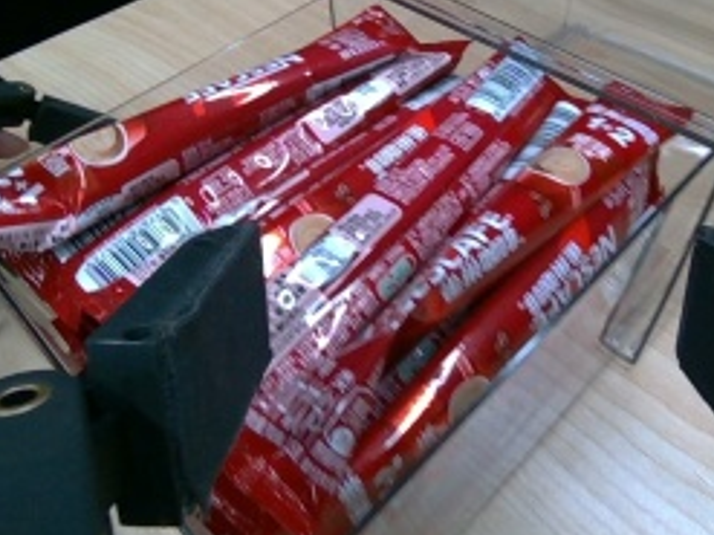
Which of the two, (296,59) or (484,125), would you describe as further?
(296,59)

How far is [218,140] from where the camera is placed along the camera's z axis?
0.602ft

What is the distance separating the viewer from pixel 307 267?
0.465 feet

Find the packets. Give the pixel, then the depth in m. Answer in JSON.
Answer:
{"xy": [388, 255], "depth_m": 0.148}

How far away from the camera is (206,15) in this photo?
42.5 centimetres

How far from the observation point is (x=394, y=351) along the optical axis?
4.84 inches

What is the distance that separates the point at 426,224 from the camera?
6.09 inches

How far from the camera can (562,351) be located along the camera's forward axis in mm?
157

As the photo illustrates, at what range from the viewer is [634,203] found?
16.9 centimetres

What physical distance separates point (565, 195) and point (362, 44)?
93 mm

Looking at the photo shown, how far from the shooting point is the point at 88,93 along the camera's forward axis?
0.380 meters

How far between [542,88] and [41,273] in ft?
0.495

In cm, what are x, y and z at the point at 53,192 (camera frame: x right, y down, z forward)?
(-7.8, -2.0, 16.9)

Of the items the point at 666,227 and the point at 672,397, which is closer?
the point at 666,227

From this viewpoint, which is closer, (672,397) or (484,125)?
(484,125)

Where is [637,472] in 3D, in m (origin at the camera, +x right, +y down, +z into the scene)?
(0.097, 0.071, 0.209)

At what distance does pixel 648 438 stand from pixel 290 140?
0.161 meters

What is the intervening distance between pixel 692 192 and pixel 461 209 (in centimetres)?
6.4
